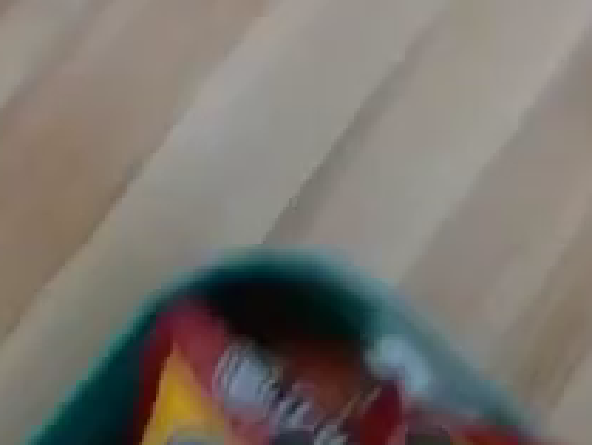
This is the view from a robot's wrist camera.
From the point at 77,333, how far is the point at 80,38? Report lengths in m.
approx 0.09 m
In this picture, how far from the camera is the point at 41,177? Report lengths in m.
It's about 0.29 m away.
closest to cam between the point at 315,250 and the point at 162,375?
The point at 162,375 is closer to the camera.
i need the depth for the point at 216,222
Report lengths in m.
It's roughly 0.30 m from the lens.
